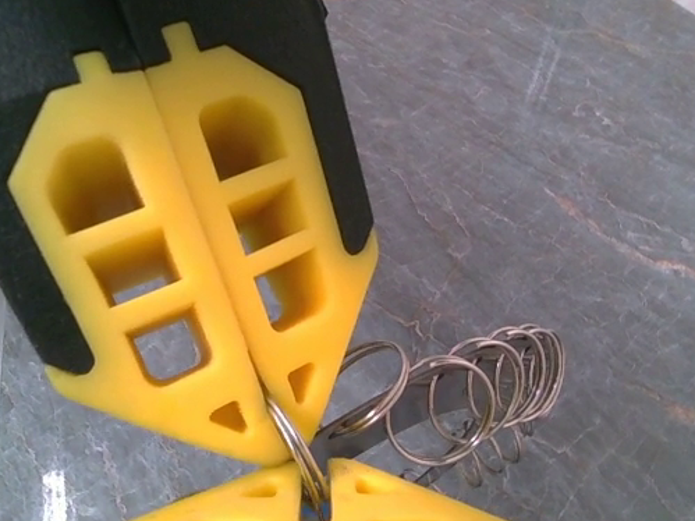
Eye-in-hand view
Estimate how far from the lens the point at 119,13 is. (in metres) 0.065 m.
Estimate how far from the lens the point at 670,16 is. (in metres) 0.622 m.
Estimate how far from the lens the point at 582,429 is. (in metres) 0.292 m.
Estimate how far from the lens the point at 178,279 is. (in metres) 0.074 m.
Estimate how far from the lens the point at 585,174 is. (in metres) 0.434 m.
Estimate how far from the lens the point at 49,284 is. (in metres) 0.065 m.
